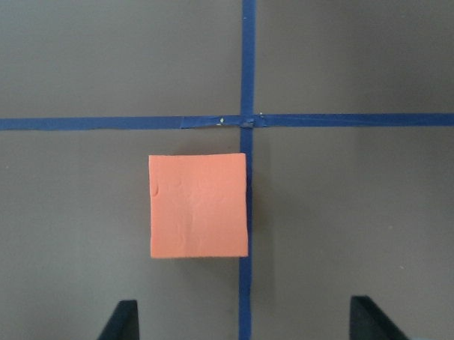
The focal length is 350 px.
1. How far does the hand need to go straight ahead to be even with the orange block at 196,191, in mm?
62 mm
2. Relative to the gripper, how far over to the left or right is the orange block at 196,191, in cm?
2.4 cm left
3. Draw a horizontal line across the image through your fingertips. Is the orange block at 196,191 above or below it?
above
